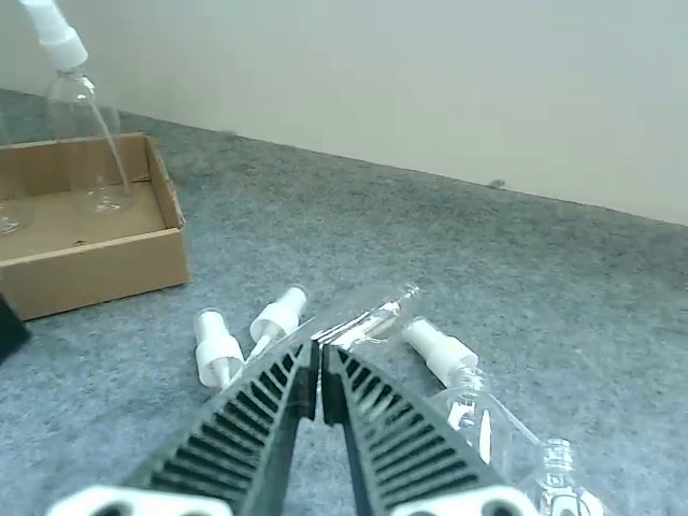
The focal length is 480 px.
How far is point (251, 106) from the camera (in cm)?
47.9
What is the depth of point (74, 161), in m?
0.340
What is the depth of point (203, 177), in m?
0.424
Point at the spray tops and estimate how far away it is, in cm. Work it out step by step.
Location: (214, 347)
Endpoints: (195, 350), (239, 348)
Apparent size = √((239 − 195)² + (350 − 348)²) = 44 px
Real size ≈ 2.2 cm
Depth = focal length × real size / apparent size = 480 × 2.2 / 44 = 24.0 cm
